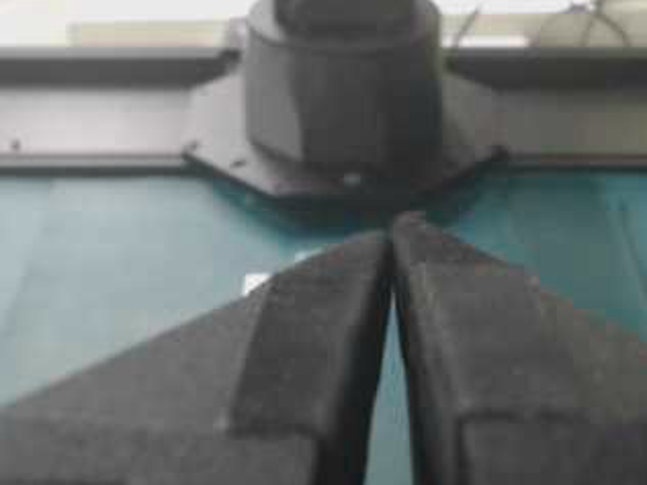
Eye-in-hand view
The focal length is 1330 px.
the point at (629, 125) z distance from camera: 85 centimetres
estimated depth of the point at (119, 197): 76 centimetres
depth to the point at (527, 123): 85 centimetres
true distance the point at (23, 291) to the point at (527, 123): 34 centimetres
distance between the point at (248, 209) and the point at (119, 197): 8 centimetres
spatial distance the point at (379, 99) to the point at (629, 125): 22 centimetres
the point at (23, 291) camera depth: 68 centimetres
